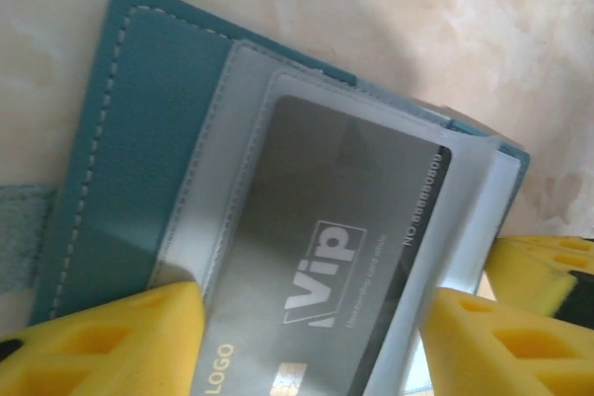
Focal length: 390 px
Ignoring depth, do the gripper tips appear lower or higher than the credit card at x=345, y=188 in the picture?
lower
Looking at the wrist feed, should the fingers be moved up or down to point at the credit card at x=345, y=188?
up
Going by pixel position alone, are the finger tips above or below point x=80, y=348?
above
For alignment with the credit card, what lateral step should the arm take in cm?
right by 0.9
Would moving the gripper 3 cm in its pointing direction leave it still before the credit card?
no
